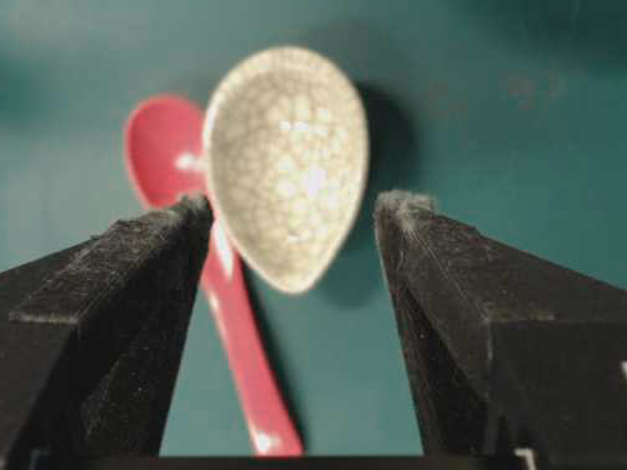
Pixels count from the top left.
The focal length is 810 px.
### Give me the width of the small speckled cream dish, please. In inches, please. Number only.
2.3

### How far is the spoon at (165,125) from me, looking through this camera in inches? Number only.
12.8

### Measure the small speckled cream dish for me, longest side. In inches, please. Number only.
3.4

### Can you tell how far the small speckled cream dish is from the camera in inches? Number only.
12.2

